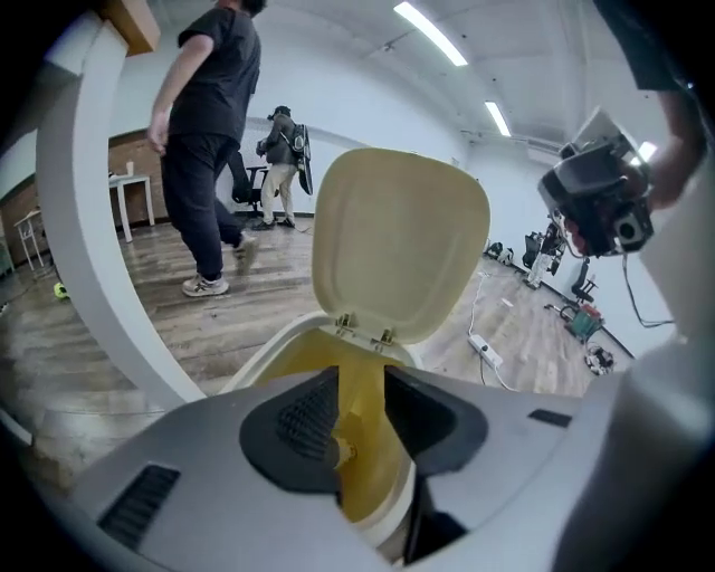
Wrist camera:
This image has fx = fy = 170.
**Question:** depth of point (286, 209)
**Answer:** It's 80.5 in away.

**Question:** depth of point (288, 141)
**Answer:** It's 56.7 in away.

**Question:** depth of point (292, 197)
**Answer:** It's 98.6 in away.

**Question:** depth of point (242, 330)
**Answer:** It's 24.7 in away.

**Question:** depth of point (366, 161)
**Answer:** It's 5.7 in away.

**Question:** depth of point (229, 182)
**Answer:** It's 70.5 in away.

